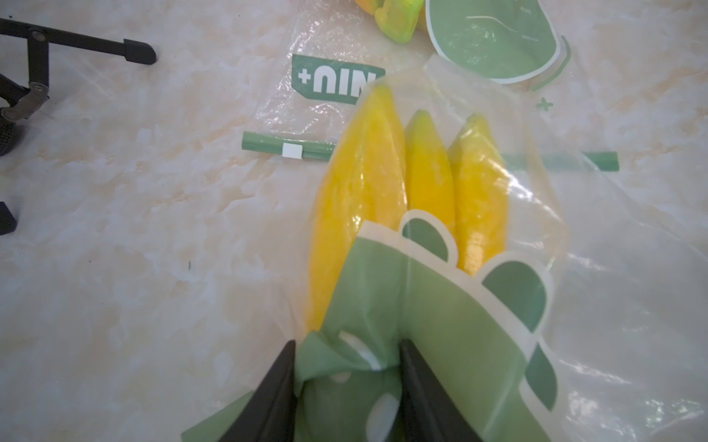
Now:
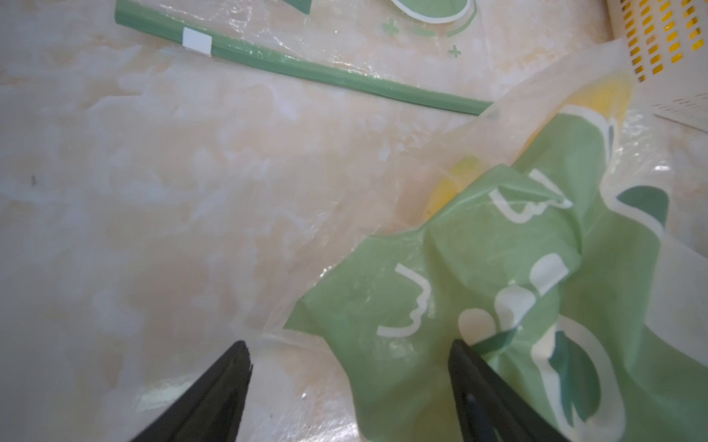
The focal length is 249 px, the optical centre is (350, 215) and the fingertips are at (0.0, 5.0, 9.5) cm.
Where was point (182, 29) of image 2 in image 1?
[282, 144]
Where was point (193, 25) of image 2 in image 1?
[290, 140]
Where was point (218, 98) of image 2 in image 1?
[305, 191]
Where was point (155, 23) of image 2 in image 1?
[265, 143]
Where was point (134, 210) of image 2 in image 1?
[244, 287]
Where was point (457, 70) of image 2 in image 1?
[550, 123]
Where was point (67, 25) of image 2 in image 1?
[216, 154]
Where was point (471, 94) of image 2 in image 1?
[575, 147]
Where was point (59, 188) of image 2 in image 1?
[203, 270]
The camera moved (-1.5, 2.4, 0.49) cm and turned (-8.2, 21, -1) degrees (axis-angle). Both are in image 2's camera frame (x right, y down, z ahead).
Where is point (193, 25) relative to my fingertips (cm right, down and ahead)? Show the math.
In image 1: (290, 140)
Lens distortion: small, but non-square pixels can throw off triangulation
Depth by eye ≈ 15.1 cm
Right of the camera ≈ -9.6 cm
Down from the camera ≈ -10.8 cm
Offset = (right, down, depth) - fingertips = (-9.6, -10.8, 15.1) - (0.0, 5.0, 9.5) = (-9.6, -15.8, 5.6) cm
Is that point where the fingertips would close? no
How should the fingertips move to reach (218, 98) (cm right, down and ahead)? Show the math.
In image 1: (305, 191)
Lens distortion: small, but non-square pixels can throw off triangulation
Depth by eye ≈ 14.9 cm
Right of the camera ≈ -7.9 cm
Down from the camera ≈ -6.6 cm
Offset = (right, down, depth) - fingertips = (-7.9, -6.6, 14.9) - (0.0, 5.0, 9.5) = (-7.9, -11.6, 5.4) cm
Is that point where the fingertips would close? no
